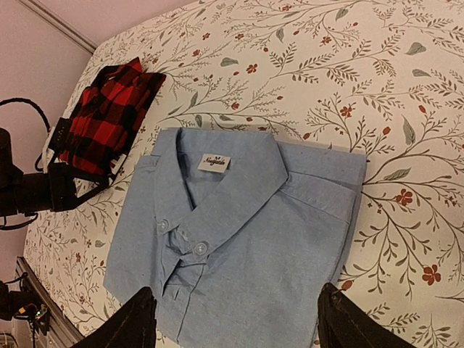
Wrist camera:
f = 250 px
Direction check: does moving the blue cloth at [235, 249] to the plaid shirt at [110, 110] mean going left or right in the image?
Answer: left
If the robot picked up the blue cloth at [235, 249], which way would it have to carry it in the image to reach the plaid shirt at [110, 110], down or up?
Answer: up
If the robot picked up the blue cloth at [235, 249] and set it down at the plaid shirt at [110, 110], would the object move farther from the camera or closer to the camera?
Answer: farther
